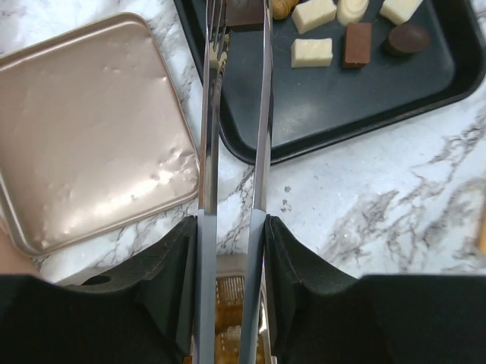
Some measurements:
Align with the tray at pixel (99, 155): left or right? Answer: left
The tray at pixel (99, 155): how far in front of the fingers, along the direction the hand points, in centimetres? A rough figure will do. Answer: roughly 12 centimetres
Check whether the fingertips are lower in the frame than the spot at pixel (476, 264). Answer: no
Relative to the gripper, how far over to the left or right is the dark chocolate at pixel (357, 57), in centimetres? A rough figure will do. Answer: right: 11 centimetres
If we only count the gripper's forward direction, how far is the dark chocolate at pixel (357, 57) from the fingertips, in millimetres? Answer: roughly 173 millimetres
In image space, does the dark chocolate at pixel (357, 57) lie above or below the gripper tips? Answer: above
